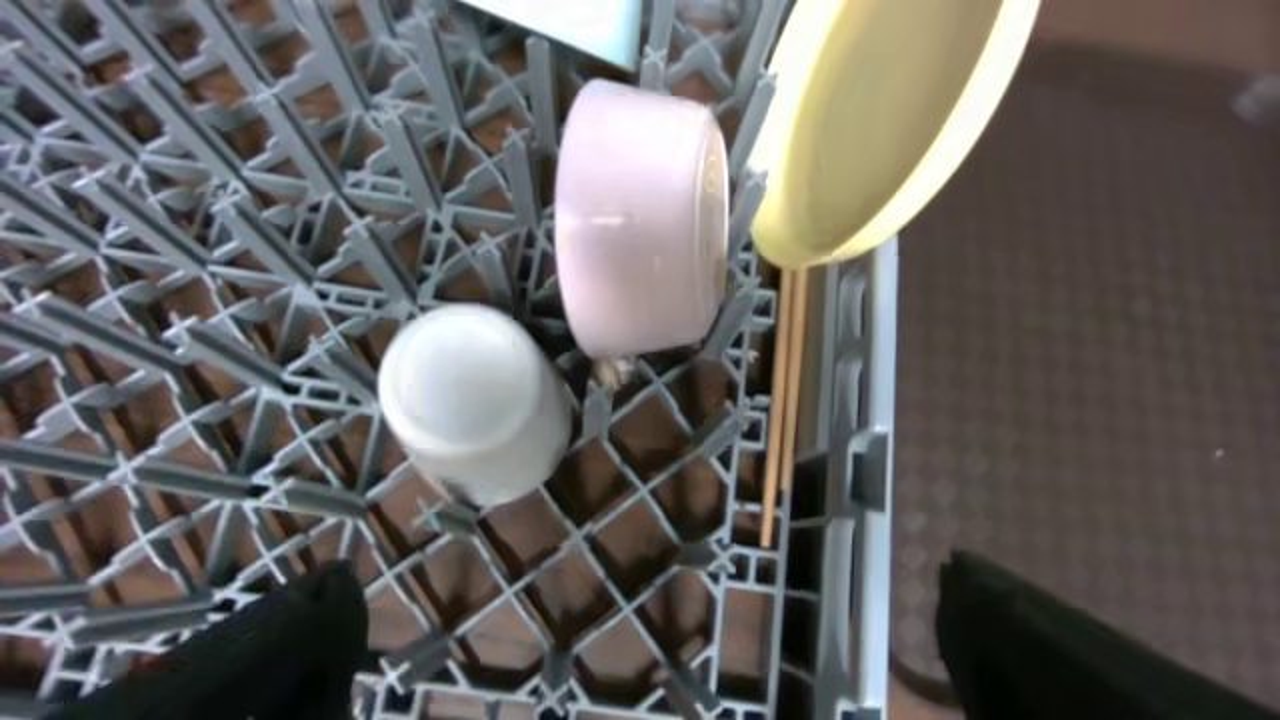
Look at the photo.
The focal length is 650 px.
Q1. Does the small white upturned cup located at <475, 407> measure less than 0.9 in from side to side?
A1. no

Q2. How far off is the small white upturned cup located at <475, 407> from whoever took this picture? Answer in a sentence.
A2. I'd estimate 8.7 in.

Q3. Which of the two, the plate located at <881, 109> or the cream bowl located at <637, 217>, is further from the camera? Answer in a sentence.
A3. I'd go with the plate.

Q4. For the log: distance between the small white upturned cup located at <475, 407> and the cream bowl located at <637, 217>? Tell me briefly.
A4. Close to 3.5 in.

